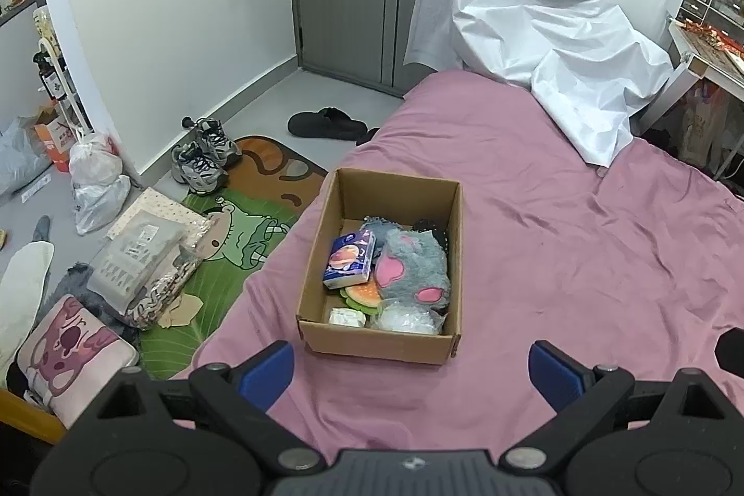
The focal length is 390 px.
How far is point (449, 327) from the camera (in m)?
0.374
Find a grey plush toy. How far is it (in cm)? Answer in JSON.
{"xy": [412, 260], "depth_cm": 39.3}
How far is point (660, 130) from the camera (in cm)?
105.0
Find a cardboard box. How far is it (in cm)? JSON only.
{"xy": [357, 195], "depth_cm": 47.5}
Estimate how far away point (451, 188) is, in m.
0.450
